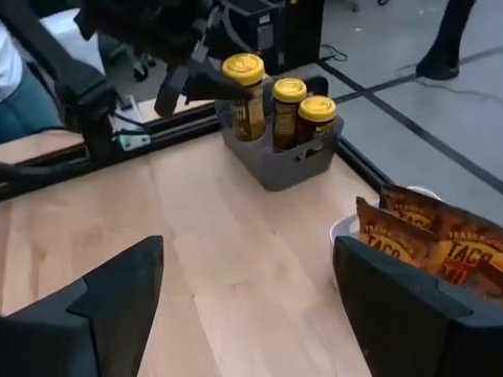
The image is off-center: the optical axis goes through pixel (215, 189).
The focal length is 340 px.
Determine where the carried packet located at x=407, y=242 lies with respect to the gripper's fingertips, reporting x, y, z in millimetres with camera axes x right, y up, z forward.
[165, -30, 200]
